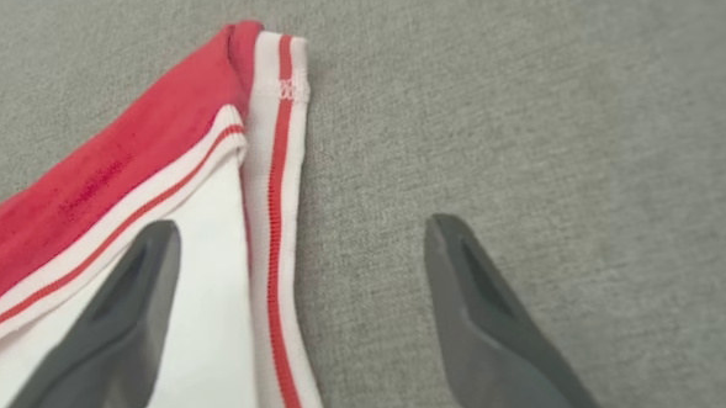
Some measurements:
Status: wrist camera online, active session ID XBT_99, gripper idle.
**Question:** Depth-wise, the surface at 425,41 or the surface at 578,138: which comes first? Tell me briefly.
**Answer:** The surface at 578,138, it seems.

**Question:** Can you tell how far the surface at 314,382 is from the camera (centimeters)? Tell me briefly.
**Answer:** 12.2 cm.

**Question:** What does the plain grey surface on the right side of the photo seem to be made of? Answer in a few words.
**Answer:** Woven fabric

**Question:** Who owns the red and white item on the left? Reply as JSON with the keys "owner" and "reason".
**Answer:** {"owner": null, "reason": "can't tell from the photo"}

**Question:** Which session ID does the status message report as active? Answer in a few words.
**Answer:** Session ID XBT_99

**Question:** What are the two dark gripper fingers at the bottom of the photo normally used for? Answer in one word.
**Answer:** Grasping

**Question:** Which is nearer to the camera, would you say: the striped hem at pixel 277,183 or the surface at 711,164? Answer in a sentence.
**Answer:** The surface at 711,164 sits closer.

**Question:** Tell me the distance between the surface at 711,164 and the striped hem at pixel 277,183. [centimeters] Answer in a sentence.
**Answer:** It comes to 8.6 cm.

